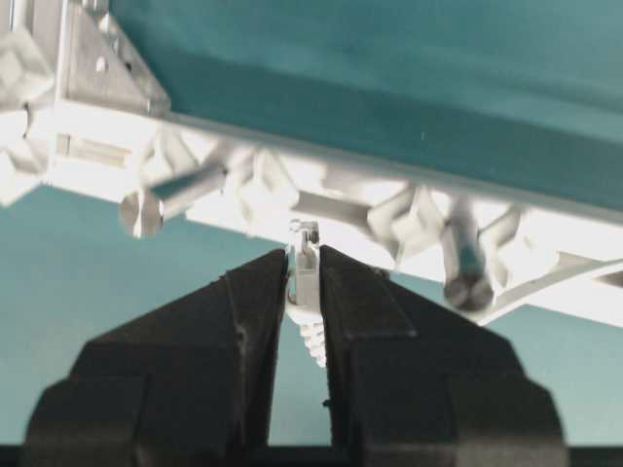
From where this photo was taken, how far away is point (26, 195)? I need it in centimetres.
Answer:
25.7 cm.
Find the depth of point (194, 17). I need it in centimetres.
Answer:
22.5 cm.
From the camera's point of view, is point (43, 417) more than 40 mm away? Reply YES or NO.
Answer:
YES.
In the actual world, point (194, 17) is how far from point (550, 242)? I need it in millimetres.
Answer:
143 mm.
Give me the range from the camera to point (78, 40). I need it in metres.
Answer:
0.207 m.
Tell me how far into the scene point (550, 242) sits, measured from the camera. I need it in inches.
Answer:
7.4 in.
